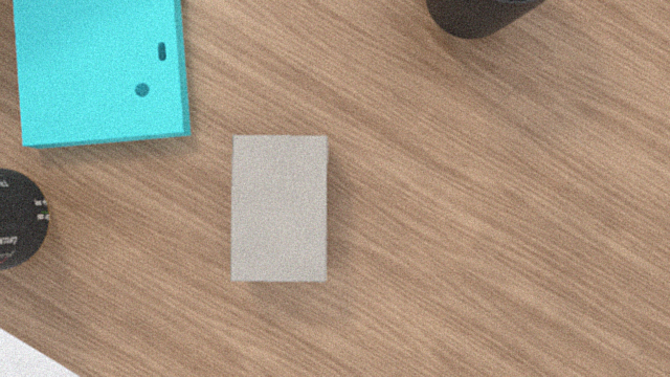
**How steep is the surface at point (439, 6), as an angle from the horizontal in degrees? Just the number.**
82

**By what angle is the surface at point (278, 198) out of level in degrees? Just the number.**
0

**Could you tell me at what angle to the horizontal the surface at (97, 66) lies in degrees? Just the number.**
0

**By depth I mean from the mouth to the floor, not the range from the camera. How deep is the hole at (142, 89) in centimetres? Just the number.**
0.8

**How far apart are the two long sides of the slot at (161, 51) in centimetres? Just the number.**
0.5

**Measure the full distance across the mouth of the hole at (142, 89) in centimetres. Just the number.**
0.9

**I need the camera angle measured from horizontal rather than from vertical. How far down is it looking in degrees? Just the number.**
88

